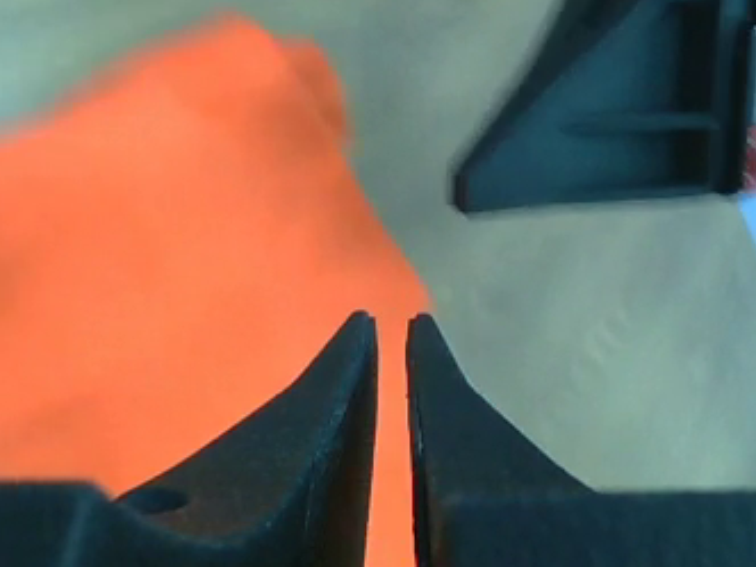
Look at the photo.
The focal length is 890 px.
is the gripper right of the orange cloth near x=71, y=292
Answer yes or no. yes
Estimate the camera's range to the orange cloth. Roughly 259 mm from the viewpoint.
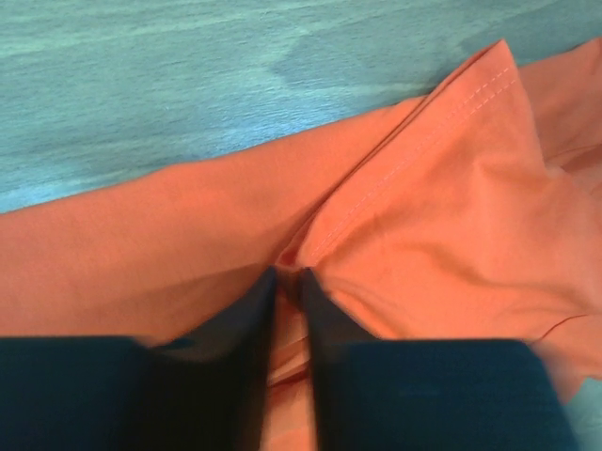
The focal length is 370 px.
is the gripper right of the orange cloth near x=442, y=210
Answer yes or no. no
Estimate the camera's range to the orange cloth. Roughly 170 mm from the viewpoint.
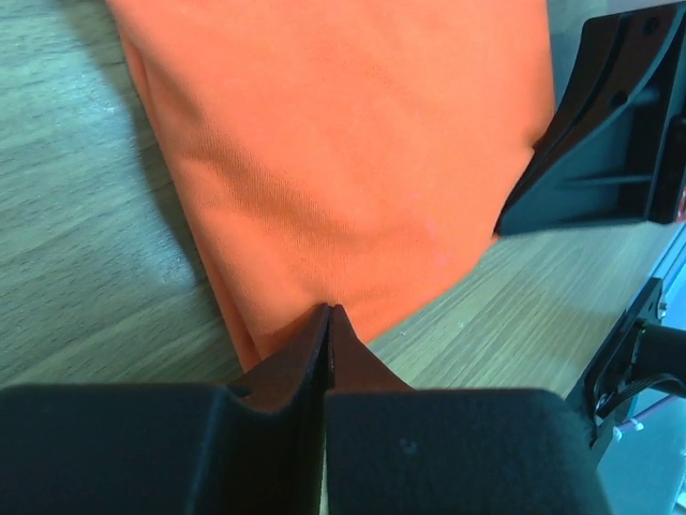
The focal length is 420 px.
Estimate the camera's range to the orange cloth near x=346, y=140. Roughly 145 mm from the viewpoint.
